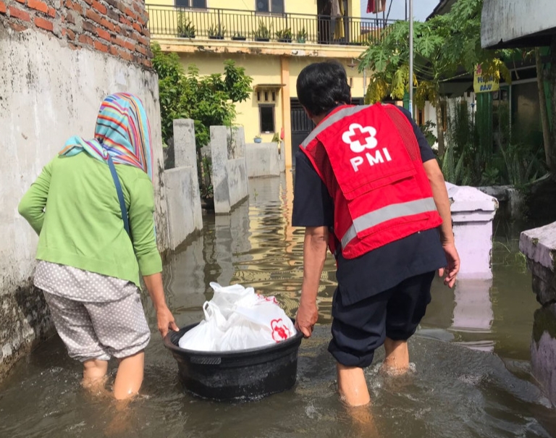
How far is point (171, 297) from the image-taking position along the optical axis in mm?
5629

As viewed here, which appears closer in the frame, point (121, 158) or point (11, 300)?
point (121, 158)

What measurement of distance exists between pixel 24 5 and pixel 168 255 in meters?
3.74

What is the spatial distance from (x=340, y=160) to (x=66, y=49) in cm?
299

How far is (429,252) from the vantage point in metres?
2.78

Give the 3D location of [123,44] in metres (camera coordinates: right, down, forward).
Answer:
(-1.65, -1.86, 6.12)

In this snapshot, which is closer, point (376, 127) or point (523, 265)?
point (376, 127)

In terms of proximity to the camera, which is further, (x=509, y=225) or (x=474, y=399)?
(x=509, y=225)

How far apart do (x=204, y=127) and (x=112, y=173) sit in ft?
28.9

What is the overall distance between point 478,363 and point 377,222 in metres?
1.61

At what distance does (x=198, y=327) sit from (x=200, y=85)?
31.3ft

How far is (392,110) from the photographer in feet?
9.77

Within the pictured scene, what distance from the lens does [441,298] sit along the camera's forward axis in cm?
518

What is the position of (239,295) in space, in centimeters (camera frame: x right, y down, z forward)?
(-23, 45, 340)

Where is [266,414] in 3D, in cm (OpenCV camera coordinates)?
(-6, 107, 316)

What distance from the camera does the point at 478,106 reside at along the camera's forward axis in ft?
38.9

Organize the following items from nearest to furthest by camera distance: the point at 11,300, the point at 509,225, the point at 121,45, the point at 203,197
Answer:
the point at 11,300, the point at 121,45, the point at 509,225, the point at 203,197

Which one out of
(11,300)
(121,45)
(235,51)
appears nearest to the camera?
(11,300)

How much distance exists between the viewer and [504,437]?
2.85 m

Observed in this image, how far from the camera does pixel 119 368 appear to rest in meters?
3.27

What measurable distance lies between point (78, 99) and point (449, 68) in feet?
27.4

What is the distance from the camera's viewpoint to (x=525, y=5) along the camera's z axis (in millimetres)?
5922

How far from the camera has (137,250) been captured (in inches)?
125
